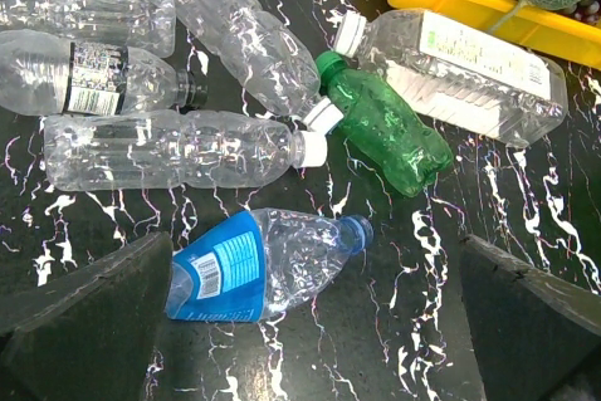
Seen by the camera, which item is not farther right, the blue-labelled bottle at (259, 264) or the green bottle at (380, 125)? the blue-labelled bottle
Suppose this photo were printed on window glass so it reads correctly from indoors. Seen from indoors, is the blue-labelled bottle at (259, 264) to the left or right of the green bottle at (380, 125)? left
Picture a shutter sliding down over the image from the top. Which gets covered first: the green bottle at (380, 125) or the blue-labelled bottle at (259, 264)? the green bottle
